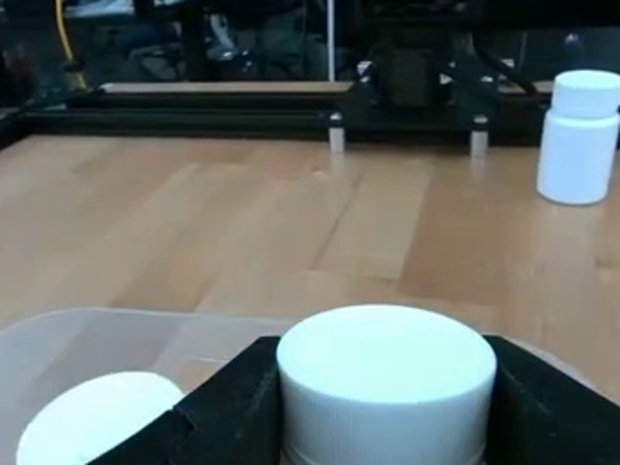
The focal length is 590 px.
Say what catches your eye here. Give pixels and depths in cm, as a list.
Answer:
- white pill bottle [382, 406]: 8.3 cm

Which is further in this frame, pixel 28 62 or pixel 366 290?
pixel 28 62

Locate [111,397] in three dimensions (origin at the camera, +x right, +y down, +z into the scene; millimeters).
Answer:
(-44, 36, 127)

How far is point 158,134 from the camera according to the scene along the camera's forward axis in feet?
1.73

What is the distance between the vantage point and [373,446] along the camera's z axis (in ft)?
0.28

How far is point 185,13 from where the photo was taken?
1967 millimetres

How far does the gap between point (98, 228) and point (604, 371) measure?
0.975 ft

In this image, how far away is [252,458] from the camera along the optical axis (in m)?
0.07

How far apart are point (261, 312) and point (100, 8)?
1804mm

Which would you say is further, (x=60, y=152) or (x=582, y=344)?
(x=60, y=152)

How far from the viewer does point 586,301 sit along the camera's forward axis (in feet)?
0.89

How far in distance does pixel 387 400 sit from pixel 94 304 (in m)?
0.25

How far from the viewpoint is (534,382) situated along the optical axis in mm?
81

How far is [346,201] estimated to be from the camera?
0.38 m

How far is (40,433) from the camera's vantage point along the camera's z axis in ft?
0.39

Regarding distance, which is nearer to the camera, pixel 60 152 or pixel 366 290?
pixel 366 290

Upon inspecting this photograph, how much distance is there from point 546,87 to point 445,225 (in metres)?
0.24

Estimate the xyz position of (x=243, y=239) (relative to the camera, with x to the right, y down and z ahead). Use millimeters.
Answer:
(-40, 5, 346)
